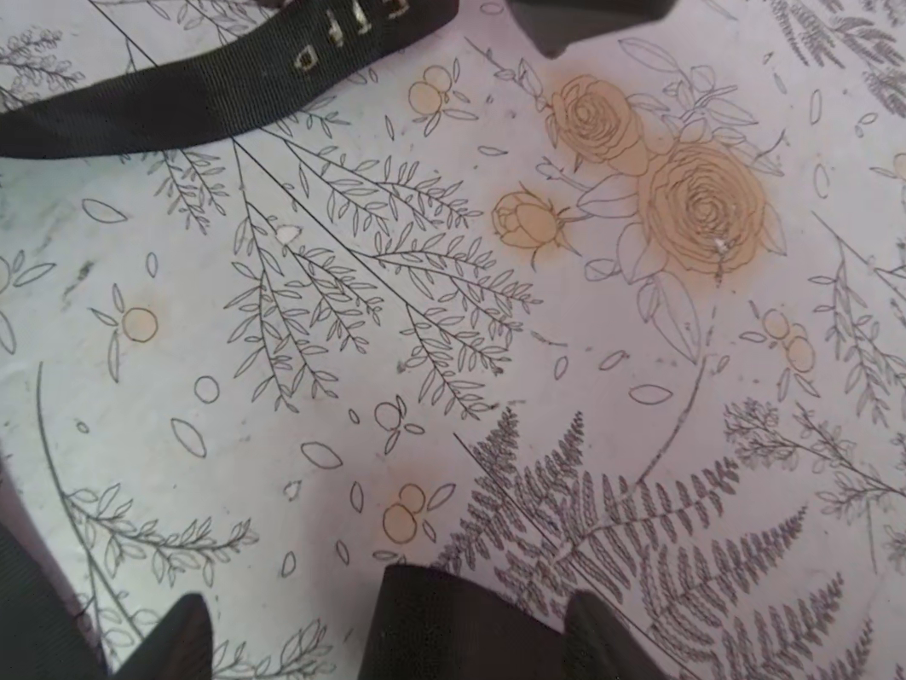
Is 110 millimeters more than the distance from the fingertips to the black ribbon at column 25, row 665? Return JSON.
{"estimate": true}
